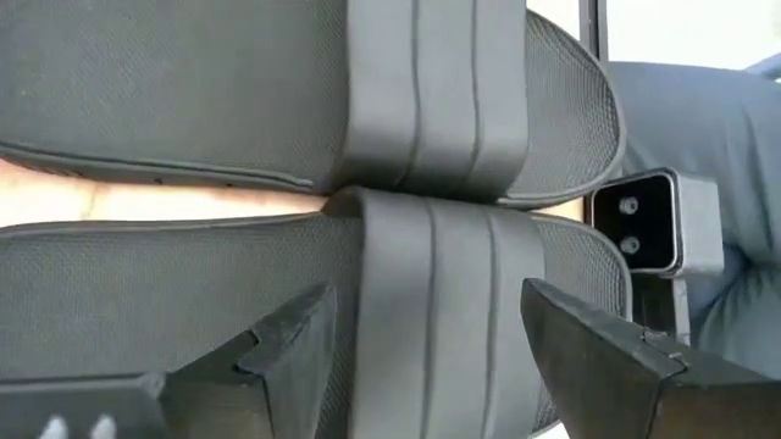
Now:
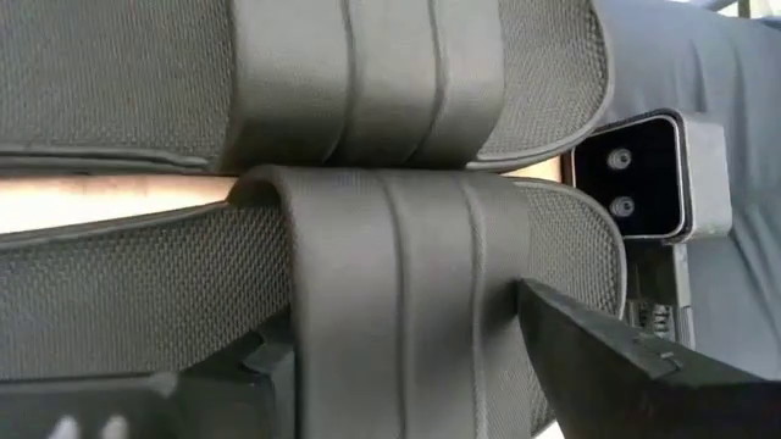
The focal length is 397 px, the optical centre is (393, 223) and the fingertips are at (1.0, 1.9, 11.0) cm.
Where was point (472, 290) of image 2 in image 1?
[491, 296]
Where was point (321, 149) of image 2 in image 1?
[391, 180]
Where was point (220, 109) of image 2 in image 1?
[329, 148]
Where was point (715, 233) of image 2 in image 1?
[705, 271]
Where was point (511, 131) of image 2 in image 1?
[537, 177]
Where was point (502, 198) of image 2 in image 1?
[522, 225]
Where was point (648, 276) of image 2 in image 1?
[654, 308]
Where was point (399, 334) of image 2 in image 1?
[429, 317]
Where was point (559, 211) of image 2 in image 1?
[574, 244]
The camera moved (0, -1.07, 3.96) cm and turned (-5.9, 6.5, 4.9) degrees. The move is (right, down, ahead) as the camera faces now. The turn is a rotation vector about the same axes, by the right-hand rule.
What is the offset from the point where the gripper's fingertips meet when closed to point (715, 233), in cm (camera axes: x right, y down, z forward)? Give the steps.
Same point in image 1: (705, 271)
Lens distortion: small
Without the rotation = (705, 271) rotated by (5.9, -6.5, -4.9) degrees = (638, 205)
Shift in x = 638 − 715 = -77 px
Pixels from centre = 638 − 393 = 245 px
Depth = (focal length × move right − pixels from centre × move ahead) ÷ shift = (397 × 0 − 245 × 3.96) ÷ (-77) = (0 − 970.2) ÷ (-77) = -970.2 ÷ (-77) = 12.6 cm
Right of the camera ≈ 10.4 cm
Down from the camera ≈ 0.3 cm
From the fingertips = (right, down, depth) − fingertips = (10.4, 0.3, 12.6) − (1.0, 1.9, 11.0) = (9.4, -1.6, 1.6) cm
Would the fingertips close on that exact spot? no
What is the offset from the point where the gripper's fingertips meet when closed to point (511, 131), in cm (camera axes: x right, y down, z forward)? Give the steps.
Same point in image 1: (537, 177)
Lens distortion: small
Without the rotation = (537, 177) rotated by (5.9, -6.5, -4.9) degrees = (484, 127)
Shift in x = 484 − 511 = -27 px
Pixels from centre = 484 − 393 = 91 px
Depth = (focal length × move right − pixels from centre × move ahead) ÷ shift = (397 × 0 − 91 × 3.96) ÷ (-27) = (0 − 360.36) ÷ (-27) = -360.36 ÷ (-27) = 13.3 cm
Right of the camera = (x − centre x) × depth ÷ focal length = (511 − 393) × 13.3 ÷ 397 = 4.0 cm
Down from the camera = (y − centre y) × depth ÷ focal length = (131 − 223) × 13.3 ÷ 397 = -3.1 cm
From the fingertips = (right, down, depth) − fingertips = (4.0, -3.1, 13.3) − (1.0, 1.9, 11.0) = (3.0, -5.0, 2.3) cm
Would the fingertips close on that exact spot? no
